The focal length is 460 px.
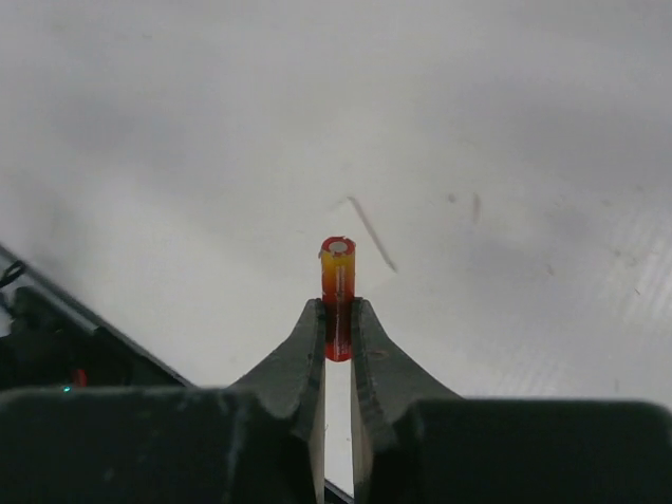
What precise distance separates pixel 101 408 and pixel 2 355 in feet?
1.68

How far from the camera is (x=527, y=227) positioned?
0.872 ft

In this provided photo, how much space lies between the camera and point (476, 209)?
0.28 m

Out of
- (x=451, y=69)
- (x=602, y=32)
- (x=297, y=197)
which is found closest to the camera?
(x=602, y=32)

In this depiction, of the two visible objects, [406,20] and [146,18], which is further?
[146,18]

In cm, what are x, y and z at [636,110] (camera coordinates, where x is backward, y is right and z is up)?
(-23.5, 15.8, 7.5)

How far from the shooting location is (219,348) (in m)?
0.39

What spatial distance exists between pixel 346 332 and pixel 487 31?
23.4 centimetres

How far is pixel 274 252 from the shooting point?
35.7cm

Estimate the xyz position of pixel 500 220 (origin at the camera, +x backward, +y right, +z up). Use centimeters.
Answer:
(-27.3, 9.9, 1.9)

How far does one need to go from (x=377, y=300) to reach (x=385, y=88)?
0.14 meters

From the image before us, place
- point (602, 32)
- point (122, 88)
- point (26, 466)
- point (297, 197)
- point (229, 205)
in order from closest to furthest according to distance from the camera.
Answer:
point (26, 466)
point (602, 32)
point (297, 197)
point (229, 205)
point (122, 88)

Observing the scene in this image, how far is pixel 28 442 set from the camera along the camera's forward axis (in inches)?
1.25

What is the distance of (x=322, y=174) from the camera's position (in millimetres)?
330

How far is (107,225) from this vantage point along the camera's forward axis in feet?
1.49

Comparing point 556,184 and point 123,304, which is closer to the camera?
point 556,184

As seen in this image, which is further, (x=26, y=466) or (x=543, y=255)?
(x=543, y=255)

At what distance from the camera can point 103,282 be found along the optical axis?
0.46m

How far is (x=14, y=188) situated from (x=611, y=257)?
597mm

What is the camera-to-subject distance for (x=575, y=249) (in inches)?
10.02

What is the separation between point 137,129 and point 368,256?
0.836 feet

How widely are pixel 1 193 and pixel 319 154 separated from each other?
43.6 cm

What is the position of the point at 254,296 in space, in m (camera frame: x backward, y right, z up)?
(-0.371, -0.066, -0.036)
